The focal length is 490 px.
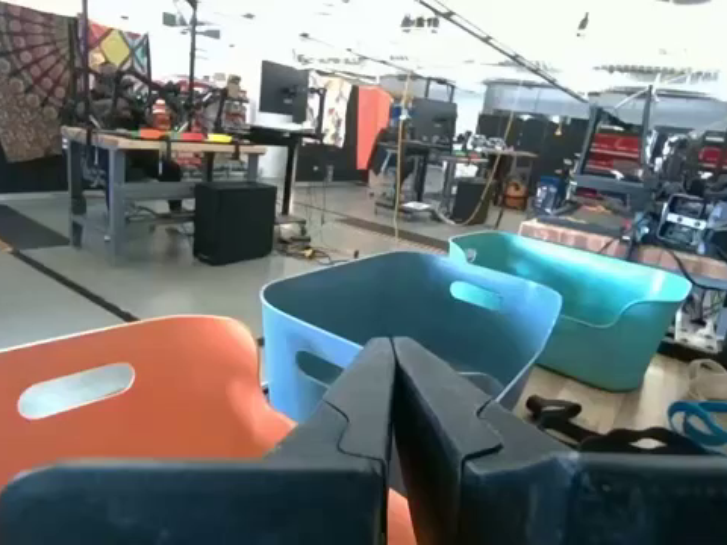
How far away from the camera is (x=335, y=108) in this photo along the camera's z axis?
5.489 meters

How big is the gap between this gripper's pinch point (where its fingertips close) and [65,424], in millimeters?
236

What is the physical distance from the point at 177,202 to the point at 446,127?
9.908 feet

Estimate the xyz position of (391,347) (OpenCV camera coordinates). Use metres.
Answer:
(0.006, 0.015, 0.100)

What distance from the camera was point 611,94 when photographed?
191.76 inches

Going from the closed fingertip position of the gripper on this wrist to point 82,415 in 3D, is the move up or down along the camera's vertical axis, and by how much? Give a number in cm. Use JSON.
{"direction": "down", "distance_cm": 6.0}

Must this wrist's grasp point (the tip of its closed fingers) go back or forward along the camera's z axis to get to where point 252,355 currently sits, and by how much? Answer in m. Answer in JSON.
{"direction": "forward", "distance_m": 0.192}

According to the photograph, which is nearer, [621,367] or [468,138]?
[621,367]

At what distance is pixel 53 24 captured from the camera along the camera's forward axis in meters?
4.539

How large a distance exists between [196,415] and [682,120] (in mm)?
5629

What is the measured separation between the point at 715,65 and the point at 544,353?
5.205 meters

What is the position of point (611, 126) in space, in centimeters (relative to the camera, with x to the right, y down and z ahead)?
(165.2, -97.6, 331.4)

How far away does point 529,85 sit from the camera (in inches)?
207.20

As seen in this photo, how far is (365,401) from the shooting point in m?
0.074

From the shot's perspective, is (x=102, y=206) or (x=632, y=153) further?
(x=102, y=206)

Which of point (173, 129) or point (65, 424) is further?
point (173, 129)

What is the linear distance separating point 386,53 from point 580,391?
5.523 m

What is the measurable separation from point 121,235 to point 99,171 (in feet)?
1.570

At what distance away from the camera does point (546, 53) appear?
4.963 meters

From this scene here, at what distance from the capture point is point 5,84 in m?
4.352

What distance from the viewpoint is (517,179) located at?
5496 mm

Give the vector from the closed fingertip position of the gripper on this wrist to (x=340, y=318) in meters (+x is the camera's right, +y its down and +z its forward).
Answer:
(-0.030, 0.025, 0.368)

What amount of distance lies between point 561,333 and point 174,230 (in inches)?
166.83

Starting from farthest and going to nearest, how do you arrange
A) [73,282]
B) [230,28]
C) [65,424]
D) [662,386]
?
[230,28]
[73,282]
[662,386]
[65,424]

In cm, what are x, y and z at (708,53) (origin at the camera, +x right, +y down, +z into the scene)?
(305.6, -194.3, 441.5)

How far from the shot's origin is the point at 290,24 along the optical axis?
5.283 m

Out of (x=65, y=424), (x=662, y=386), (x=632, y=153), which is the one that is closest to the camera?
(x=65, y=424)
